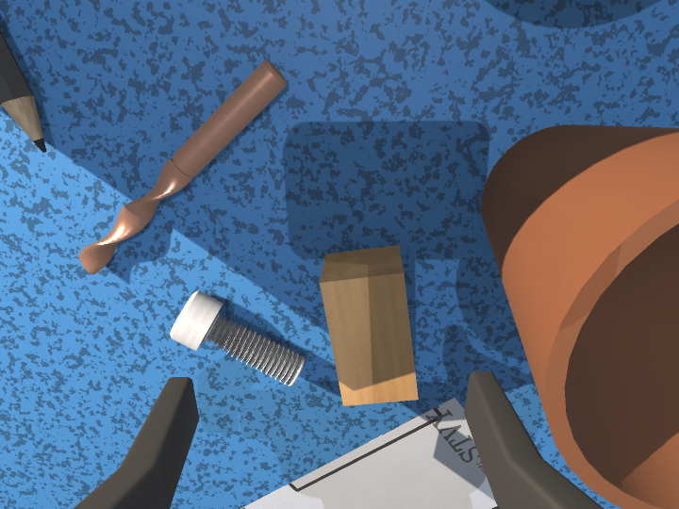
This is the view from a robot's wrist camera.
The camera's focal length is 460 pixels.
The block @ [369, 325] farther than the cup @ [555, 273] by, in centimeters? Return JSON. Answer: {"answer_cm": 7.0}
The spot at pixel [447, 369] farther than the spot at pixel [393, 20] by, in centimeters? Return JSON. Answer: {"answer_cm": 4.5}
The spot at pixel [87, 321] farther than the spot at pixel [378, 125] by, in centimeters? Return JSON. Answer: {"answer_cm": 3.4}
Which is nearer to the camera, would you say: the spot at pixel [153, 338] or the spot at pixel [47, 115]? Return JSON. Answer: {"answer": "spot at pixel [47, 115]"}
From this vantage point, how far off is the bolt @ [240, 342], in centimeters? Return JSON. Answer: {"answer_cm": 16.0}
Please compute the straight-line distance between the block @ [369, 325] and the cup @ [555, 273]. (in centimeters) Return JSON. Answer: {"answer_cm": 7.7}
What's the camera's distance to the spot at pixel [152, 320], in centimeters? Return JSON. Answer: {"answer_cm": 17.3}
